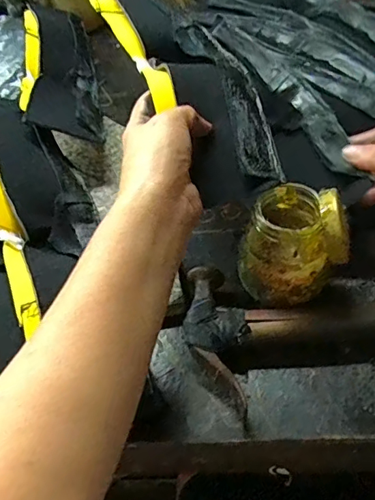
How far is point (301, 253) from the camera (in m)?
0.326
